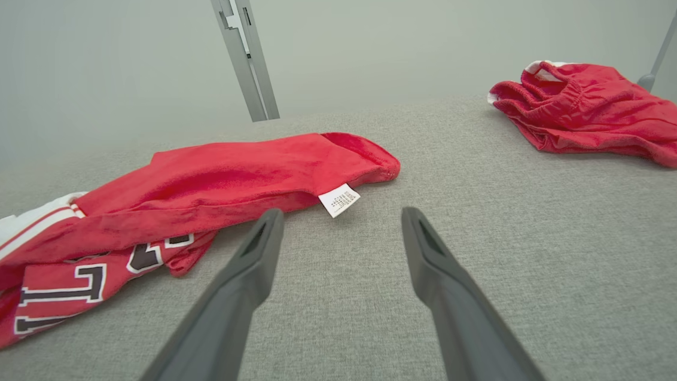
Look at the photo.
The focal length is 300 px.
Question: So how far away from us is point <487, 159> in this picture, in metres? Roughly is fine. Just the number.
Answer: 0.28

Question: So is point <615, 296> further from the camera than 0.1 m, would you say? Write 1 for yes and 0 for no.
Answer: 1

Question: Tell me how much more distant point <341, 3> is than point <557, 238>. [metres] Roughly is fine. Just the number.
Answer: 0.43

Question: If I'm looking through this camera, how far away is point <371, 354>, in metres? Roughly is fine. Just the number.
Answer: 0.16

